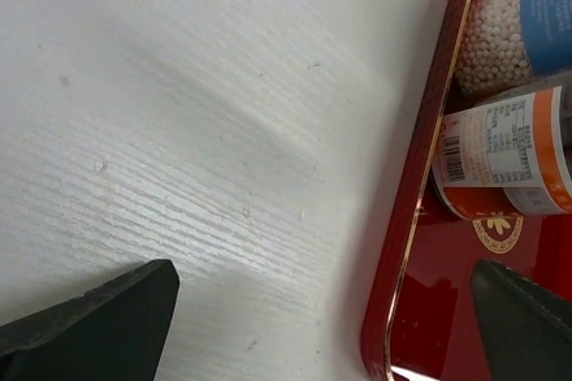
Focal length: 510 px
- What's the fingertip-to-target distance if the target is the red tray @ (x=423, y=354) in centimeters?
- 10.1 centimeters
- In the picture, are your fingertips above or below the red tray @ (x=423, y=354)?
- above
